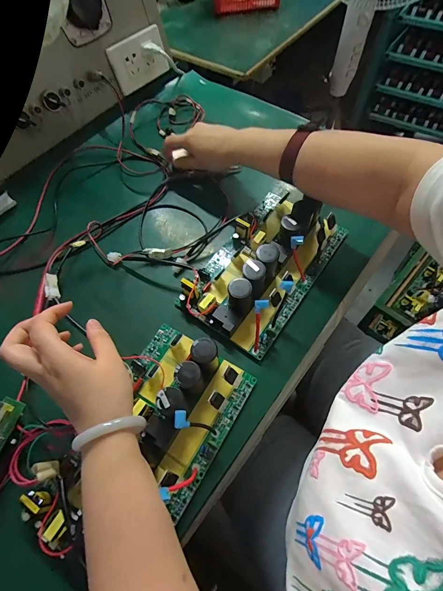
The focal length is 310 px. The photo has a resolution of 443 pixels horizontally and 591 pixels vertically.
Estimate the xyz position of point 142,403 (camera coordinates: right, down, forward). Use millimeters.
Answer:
(-87, 118, 346)

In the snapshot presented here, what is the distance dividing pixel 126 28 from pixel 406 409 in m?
0.688

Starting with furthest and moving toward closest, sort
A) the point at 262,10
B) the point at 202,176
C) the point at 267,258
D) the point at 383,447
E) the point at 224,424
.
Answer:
the point at 262,10 → the point at 202,176 → the point at 267,258 → the point at 224,424 → the point at 383,447

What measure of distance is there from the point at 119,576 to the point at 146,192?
477mm

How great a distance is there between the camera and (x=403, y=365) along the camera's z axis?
26.1 centimetres

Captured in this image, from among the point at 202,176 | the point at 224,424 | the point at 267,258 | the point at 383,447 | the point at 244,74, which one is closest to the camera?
the point at 383,447

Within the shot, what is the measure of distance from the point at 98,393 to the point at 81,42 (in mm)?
550

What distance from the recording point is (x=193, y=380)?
0.328 metres

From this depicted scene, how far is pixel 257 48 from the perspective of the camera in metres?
0.732

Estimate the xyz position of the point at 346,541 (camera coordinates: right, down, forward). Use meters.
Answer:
(0.078, 0.154, 0.197)

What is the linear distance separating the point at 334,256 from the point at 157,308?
25.8cm

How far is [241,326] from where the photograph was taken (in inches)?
15.63

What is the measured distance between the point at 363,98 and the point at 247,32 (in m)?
0.661

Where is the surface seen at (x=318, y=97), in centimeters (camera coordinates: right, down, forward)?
(36.6, -75.1, 119.3)

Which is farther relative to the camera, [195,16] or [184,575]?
[195,16]

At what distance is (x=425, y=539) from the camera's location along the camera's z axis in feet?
0.564

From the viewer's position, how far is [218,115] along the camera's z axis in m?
0.631

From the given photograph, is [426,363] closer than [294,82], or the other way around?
[426,363]

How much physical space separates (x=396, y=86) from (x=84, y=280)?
4.253 feet

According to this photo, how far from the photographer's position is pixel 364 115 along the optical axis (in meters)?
1.242

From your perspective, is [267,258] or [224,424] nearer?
[224,424]

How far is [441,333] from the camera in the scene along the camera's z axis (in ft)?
0.793

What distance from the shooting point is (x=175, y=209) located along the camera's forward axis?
50.2 cm
